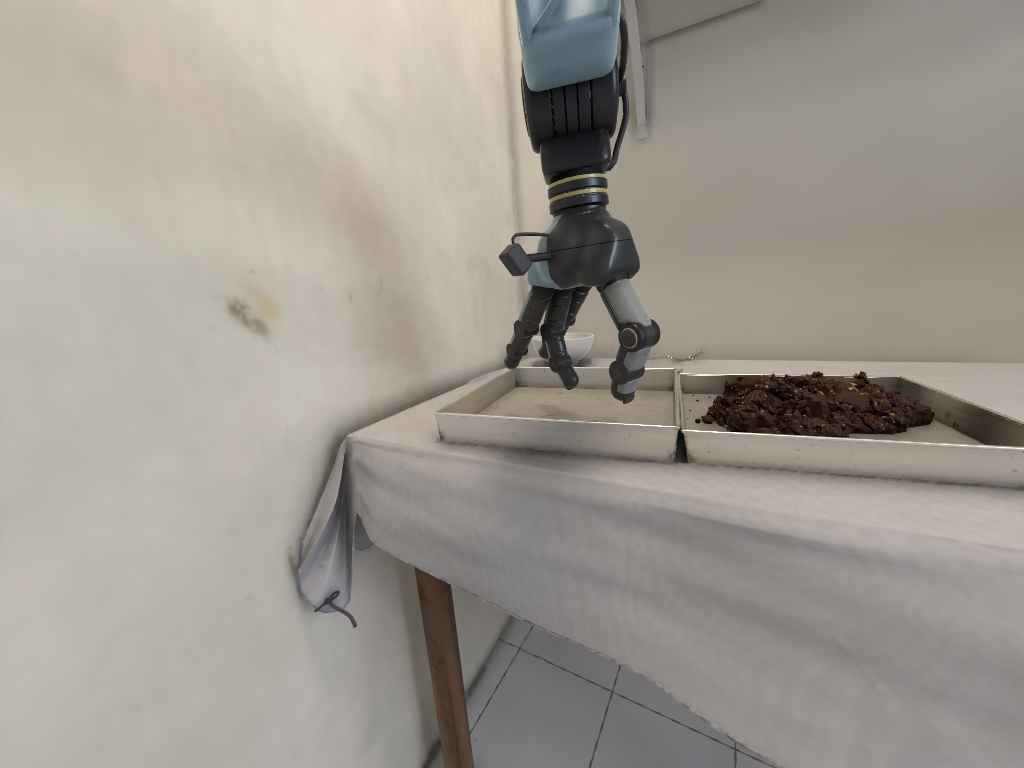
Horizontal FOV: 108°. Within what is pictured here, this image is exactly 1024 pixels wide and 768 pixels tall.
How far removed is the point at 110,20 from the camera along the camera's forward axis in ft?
1.08

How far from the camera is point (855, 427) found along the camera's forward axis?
384 millimetres

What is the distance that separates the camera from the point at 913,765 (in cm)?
23.4

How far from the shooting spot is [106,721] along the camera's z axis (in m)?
0.35

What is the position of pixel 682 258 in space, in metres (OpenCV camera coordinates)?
(0.401, -0.295, 0.883)

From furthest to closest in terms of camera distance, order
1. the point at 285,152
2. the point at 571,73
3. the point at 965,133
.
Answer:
the point at 965,133, the point at 285,152, the point at 571,73

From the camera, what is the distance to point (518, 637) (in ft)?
3.42

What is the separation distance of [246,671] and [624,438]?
1.737 ft

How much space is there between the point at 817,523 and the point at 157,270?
61.2 cm

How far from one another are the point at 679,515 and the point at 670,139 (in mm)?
868

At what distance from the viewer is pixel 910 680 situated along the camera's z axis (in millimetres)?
240

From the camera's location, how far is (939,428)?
1.320ft

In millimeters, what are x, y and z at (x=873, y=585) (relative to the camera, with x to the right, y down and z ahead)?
(244, 136, 253)

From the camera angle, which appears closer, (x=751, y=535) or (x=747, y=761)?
(x=751, y=535)

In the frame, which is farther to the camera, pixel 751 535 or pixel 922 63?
pixel 922 63

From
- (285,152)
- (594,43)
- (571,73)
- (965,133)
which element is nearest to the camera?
(594,43)

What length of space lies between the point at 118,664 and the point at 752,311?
1.12 m

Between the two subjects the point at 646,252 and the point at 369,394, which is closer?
the point at 369,394

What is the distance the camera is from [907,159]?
2.246 ft

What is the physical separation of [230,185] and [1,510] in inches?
13.86

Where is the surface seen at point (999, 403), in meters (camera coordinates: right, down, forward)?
(0.607, 0.024, 0.467)

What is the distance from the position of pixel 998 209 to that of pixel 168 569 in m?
1.32

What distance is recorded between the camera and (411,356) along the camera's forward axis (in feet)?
2.25
